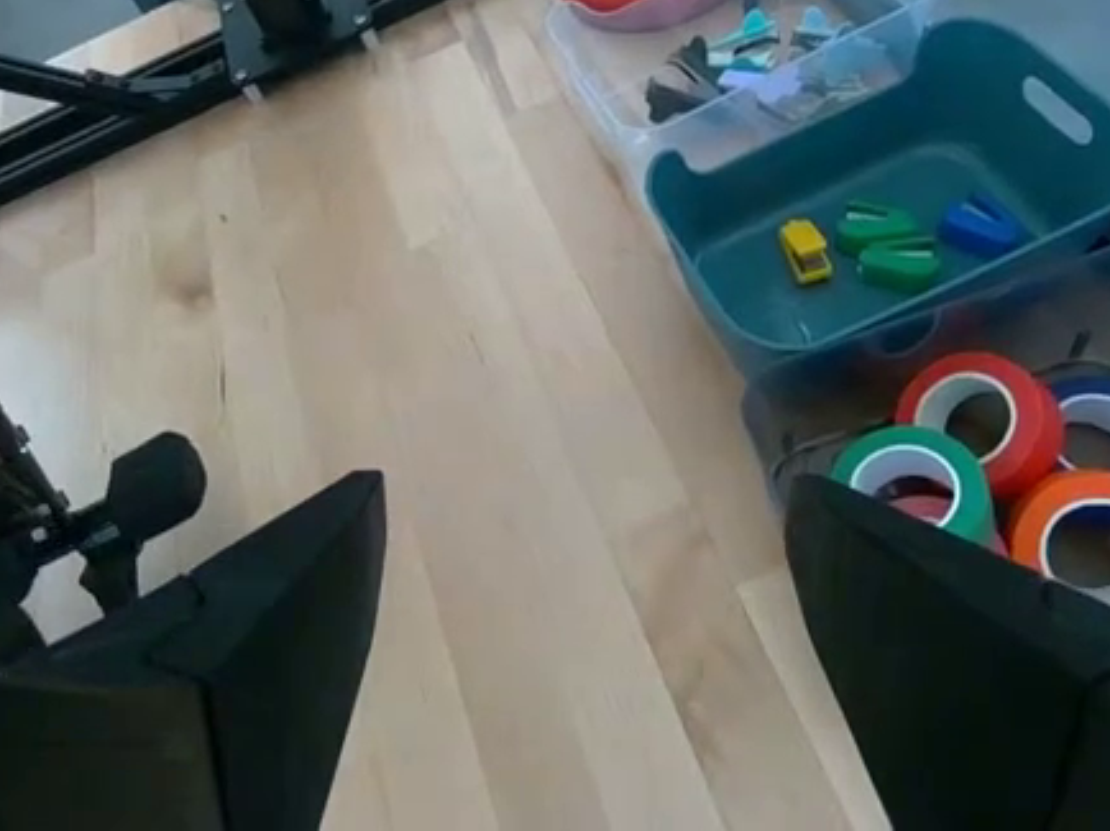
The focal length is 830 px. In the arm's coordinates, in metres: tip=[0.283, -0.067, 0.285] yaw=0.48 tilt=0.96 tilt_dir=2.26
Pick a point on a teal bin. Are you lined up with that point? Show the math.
Teal bin: at (993, 129)
Going straight down, the gripper lands at: (737, 776)
Gap right in the picture ≈ 0.180 m
Gap up in the picture ≈ 0.310 m
Picture right, in the arm's axes = (cos(yaw), sin(yaw)) = (cos(0.48), sin(0.48)) = (0.887, 0.462)
Picture up, in the arm's axes = (-sin(yaw), cos(yaw)) = (-0.462, 0.887)
Move = gap right × picture right + gap up × picture up = 0.180 × (0.887, 0.462) + 0.310 × (-0.462, 0.887) = (0.016, 0.358) m
New position = tip + move = (0.283, -0.067) + (0.016, 0.358) = (0.299, 0.291) m
Length of the move = √(0.016² + 0.358²) = 0.358 m
Lined up (within 0.02 m)? 0.358 ≥ 0.02, so no
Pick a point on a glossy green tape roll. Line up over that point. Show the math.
Glossy green tape roll: at (904, 451)
Going straight down, the gripper lands at: (737, 776)
Gap right in the picture ≈ 0.087 m
Gap up in the picture ≈ 0.116 m
Picture right, in the arm's axes = (cos(yaw), sin(yaw)) = (cos(0.48), sin(0.48)) = (0.887, 0.462)
Picture up, in the arm's axes = (-sin(yaw), cos(yaw)) = (-0.462, 0.887)
Move = gap right × picture right + gap up × picture up = 0.087 × (0.887, 0.462) + 0.116 × (-0.462, 0.887) = (0.024, 0.143) m
New position = tip + move = (0.283, -0.067) + (0.024, 0.143) = (0.307, 0.076) m
Length of the move = √(0.024² + 0.143²) = 0.145 m
Lined up already (within 0.02 m)? 0.145 ≥ 0.02, so no
